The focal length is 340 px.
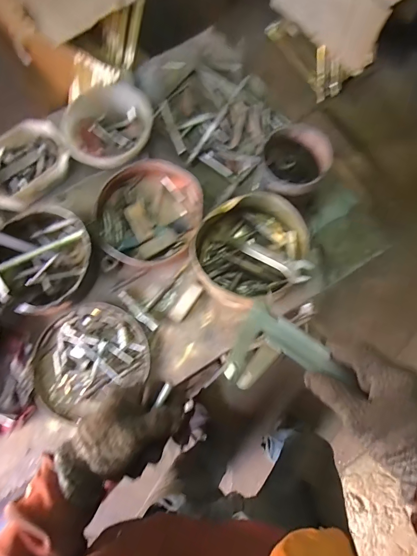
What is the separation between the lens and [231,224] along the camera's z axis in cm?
64.3

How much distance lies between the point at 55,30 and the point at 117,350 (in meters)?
1.203

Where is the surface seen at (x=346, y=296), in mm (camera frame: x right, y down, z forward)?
(572, 75, 1411)

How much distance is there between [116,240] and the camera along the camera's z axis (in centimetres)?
65.5

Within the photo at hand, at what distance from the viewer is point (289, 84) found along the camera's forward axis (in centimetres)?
150.1

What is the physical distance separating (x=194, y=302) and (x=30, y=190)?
1.210 feet

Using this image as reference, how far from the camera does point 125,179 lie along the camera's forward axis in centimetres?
67.1

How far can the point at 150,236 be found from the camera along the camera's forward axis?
637 millimetres

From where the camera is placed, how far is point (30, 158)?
659mm

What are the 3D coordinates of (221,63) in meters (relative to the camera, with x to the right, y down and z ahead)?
(0.027, -0.447, 0.712)

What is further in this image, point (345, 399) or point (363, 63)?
point (363, 63)

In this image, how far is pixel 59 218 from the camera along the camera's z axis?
64.1 centimetres

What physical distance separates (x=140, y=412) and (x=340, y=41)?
1545mm

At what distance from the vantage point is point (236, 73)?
698 mm

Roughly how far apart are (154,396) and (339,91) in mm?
1521

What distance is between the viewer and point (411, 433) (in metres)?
0.297

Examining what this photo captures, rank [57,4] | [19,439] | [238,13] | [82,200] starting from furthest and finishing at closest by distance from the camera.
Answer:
[238,13]
[57,4]
[82,200]
[19,439]

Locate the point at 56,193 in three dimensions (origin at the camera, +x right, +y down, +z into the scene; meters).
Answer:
(-0.302, -0.168, 0.678)

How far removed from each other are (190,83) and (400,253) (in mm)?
1050

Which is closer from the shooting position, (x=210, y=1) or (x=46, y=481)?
(x=46, y=481)

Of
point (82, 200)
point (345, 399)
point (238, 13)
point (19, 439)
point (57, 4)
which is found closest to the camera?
point (345, 399)

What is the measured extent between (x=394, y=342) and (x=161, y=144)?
1.140 m

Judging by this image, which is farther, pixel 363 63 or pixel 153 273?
pixel 363 63
